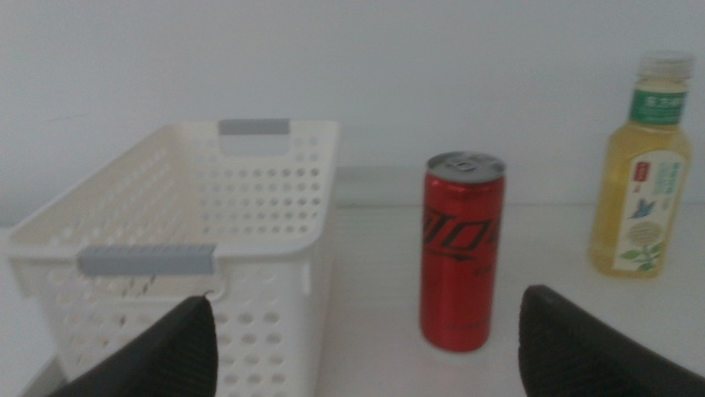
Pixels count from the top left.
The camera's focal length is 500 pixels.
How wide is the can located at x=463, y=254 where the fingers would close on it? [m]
From the image, the width of the can located at x=463, y=254 is estimated at 0.052 meters.
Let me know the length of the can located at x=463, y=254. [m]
A ruler laid along the can located at x=463, y=254 would read about 0.150 meters.
